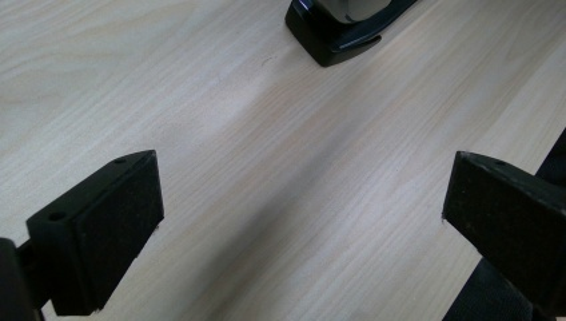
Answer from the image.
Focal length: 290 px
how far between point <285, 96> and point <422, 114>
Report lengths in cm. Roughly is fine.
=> 9
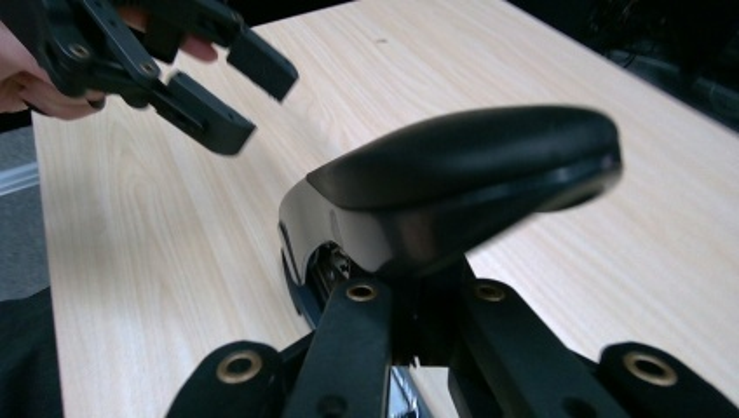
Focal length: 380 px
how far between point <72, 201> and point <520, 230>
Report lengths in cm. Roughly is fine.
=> 37
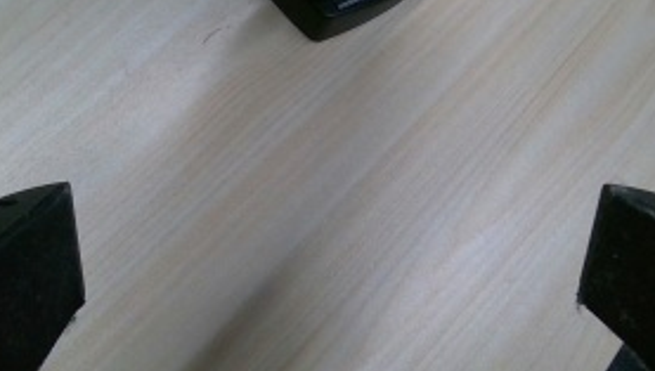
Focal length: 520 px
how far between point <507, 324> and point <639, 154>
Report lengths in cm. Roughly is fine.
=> 9
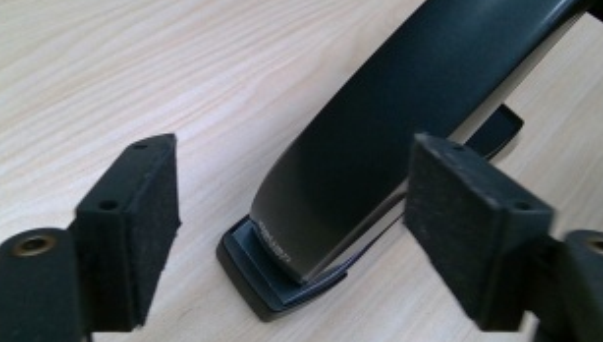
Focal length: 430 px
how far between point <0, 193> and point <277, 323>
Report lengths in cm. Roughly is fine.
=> 15
